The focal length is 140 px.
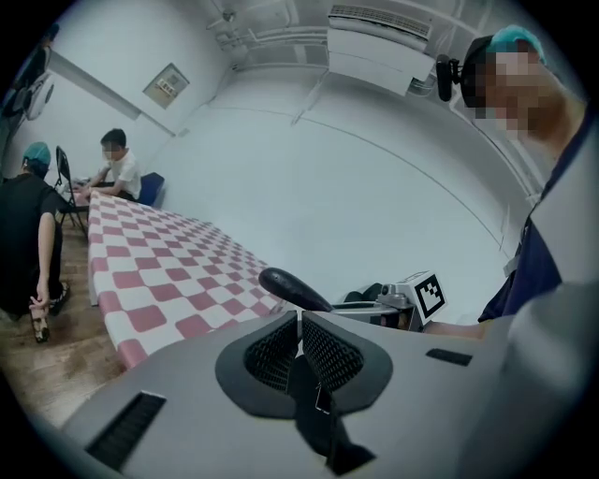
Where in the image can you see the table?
(158, 272)

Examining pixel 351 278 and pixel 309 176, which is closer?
pixel 351 278

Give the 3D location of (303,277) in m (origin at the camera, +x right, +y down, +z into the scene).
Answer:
(0.034, 0.292, 1.065)

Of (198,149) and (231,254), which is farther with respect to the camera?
(198,149)

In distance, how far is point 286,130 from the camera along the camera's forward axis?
1193 mm

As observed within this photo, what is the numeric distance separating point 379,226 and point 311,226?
529 mm

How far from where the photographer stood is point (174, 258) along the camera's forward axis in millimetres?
455

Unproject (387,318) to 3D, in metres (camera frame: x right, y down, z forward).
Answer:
(0.131, 0.118, 0.174)

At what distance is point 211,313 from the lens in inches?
13.84

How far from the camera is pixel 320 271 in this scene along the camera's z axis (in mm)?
1045

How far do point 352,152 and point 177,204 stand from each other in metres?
2.00

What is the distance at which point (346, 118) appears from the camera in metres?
1.11

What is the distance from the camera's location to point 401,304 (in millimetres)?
170

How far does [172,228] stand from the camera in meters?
0.65

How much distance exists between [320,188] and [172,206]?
70.63 inches

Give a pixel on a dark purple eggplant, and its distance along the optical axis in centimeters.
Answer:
[292, 288], 21.8 centimeters

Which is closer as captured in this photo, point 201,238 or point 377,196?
point 201,238

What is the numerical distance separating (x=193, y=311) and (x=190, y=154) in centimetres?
207.1

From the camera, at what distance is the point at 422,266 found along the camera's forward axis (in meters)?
0.91
